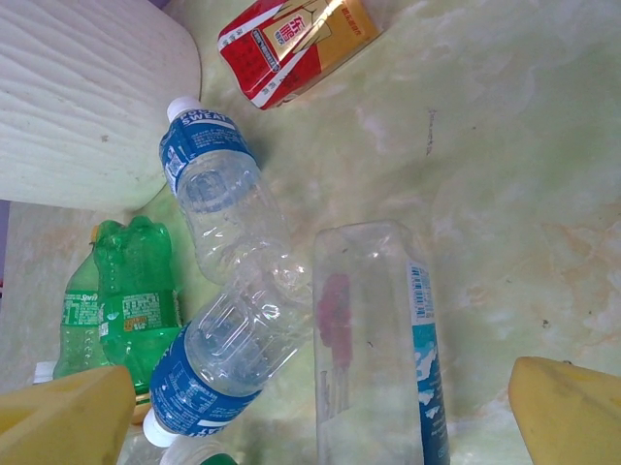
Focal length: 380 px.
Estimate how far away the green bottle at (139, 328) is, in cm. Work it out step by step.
True span ≈ 14.2 cm
Edges: (133, 219), (143, 393)
Apparent span = √((143 − 133)² + (393 − 219)²) = 174 px
Distance = focal length × true span ÷ apparent span = 380 × 14.2 ÷ 174 = 31.0 cm
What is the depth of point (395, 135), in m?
0.230
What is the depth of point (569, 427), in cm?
7.1
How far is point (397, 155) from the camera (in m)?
0.227
